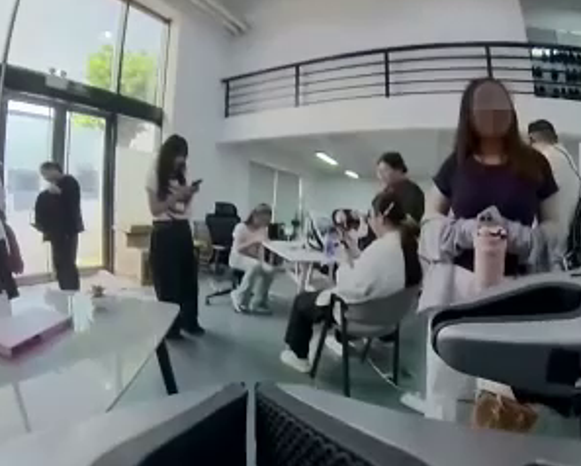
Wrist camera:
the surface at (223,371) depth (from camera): 1.852 m
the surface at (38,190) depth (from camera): 2.837 m
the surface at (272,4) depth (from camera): 4.734 m
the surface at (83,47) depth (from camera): 3.067 m
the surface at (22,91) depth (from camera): 2.448 m
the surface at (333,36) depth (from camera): 4.348 m
